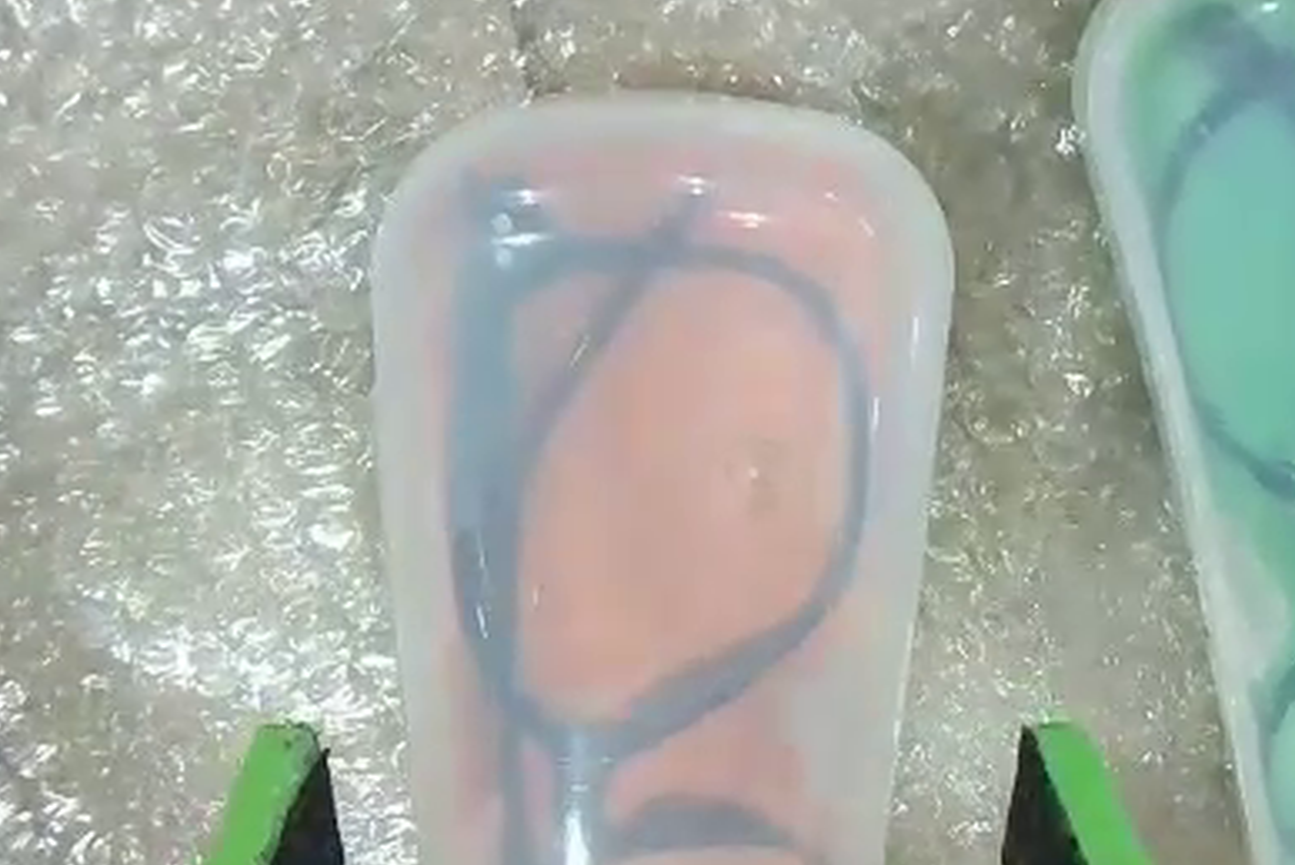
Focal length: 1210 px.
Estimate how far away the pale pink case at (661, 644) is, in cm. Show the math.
Real size ≈ 7.1 cm
Edge pixels: (398, 644), (909, 644)
Size in the image = 909 − 398 = 511 px
Depth = focal length × real size / size in the image = 1210 × 7.1 / 511 = 16.8 cm
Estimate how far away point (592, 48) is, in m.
0.134
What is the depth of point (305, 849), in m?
0.120
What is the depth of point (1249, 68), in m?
0.120
